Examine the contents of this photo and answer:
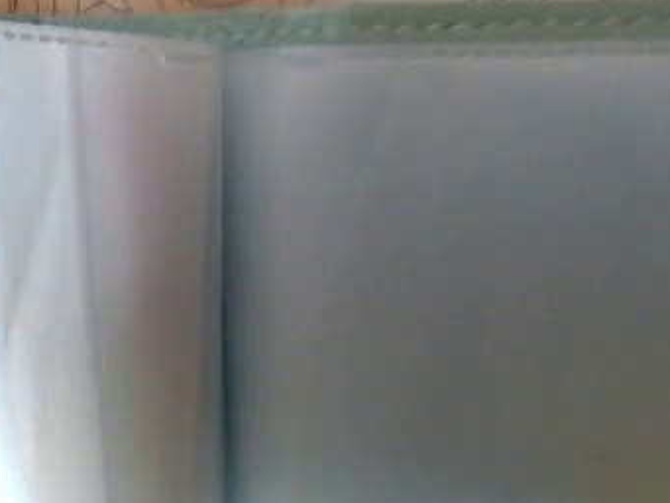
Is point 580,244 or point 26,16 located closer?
point 580,244

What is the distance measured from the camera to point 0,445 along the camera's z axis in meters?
0.104

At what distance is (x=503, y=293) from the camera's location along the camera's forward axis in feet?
0.281

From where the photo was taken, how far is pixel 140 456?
0.099m

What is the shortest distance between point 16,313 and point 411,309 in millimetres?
52

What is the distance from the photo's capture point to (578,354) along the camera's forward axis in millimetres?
85

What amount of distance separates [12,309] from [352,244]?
4.6cm

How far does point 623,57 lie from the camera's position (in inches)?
3.14

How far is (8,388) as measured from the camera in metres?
0.102

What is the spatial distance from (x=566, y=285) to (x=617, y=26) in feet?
0.093

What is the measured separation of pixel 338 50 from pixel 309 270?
0.082 ft

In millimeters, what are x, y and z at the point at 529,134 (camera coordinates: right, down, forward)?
(21, -12, 82)

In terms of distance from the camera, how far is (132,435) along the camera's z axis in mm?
98

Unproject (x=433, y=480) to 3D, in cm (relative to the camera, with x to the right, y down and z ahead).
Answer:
(1.2, 2.8, 9.2)

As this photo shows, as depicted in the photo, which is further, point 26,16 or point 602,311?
point 26,16

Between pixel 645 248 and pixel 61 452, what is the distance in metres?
0.078

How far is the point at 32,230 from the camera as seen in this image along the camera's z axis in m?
0.096

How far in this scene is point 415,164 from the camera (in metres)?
0.085

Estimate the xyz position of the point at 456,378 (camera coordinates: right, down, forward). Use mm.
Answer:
(14, 15, 89)
